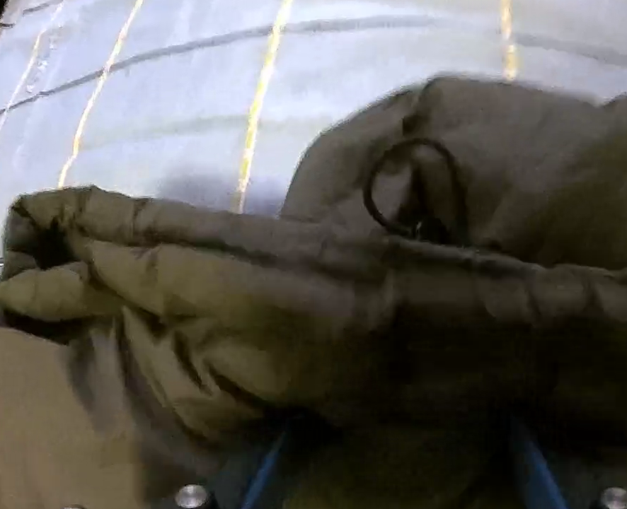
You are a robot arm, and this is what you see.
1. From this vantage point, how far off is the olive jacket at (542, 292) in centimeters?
9.2 cm
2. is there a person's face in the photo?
no, there isn't
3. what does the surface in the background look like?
it's a pale blue-grey fabric with yellow and dark lines, like a bed sheet.
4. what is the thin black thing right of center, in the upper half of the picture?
it's a loop of black cord, like a drawstring.
